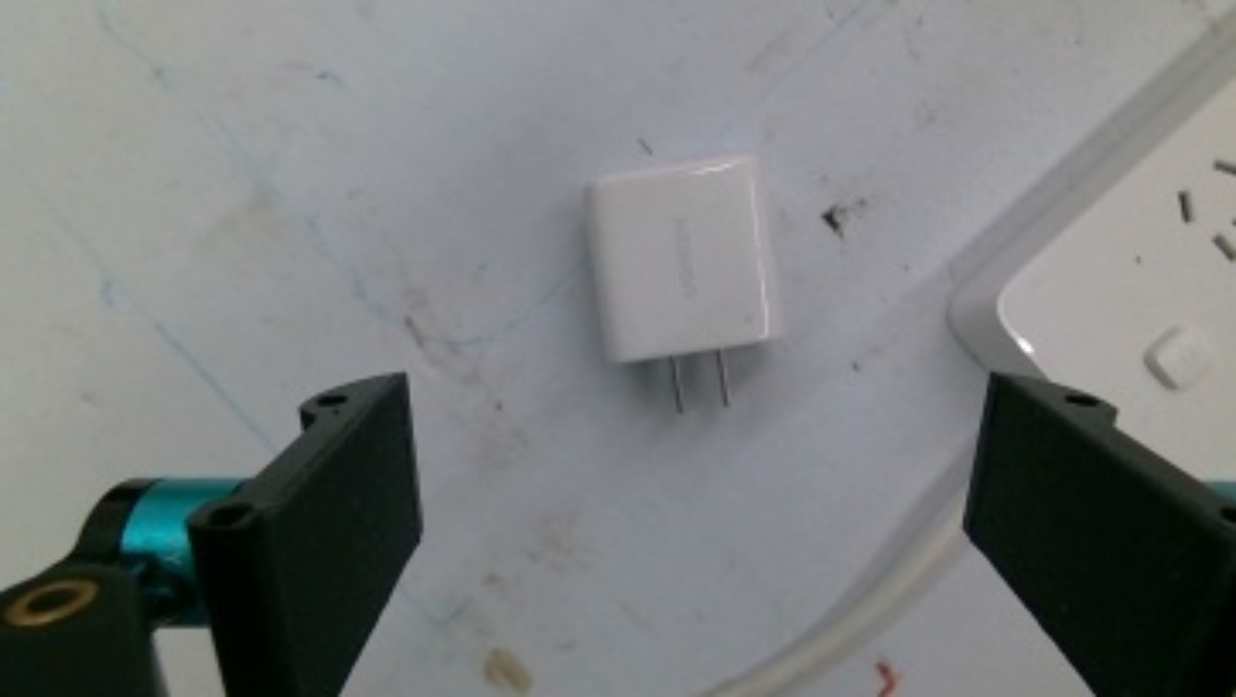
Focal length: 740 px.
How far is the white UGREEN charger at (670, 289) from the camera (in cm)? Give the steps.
True size ≈ 4.5 cm
Opposite edges: (597, 301), (773, 274)
Size in pixels = √((773 − 597)² + (301 − 274)²) = 178 px
Distance from the camera = focal length × true size / size in pixels = 740 × 4.5 / 178 = 18.7 cm
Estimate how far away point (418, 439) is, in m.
0.218
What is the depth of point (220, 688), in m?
0.223
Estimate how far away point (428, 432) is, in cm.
21.8
